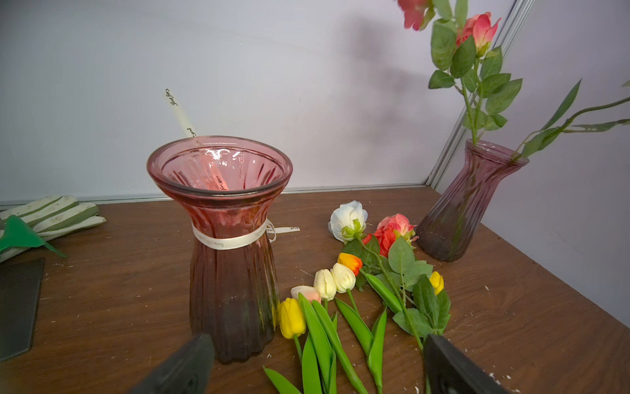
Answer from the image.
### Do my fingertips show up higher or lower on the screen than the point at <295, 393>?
Higher.

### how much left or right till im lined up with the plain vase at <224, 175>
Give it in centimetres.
Left: 8.0 cm.

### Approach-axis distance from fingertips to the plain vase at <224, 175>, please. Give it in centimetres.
12.4 cm.

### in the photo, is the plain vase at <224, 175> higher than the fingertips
Yes.

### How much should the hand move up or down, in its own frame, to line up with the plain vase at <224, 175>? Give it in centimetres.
Up: 2.8 cm.

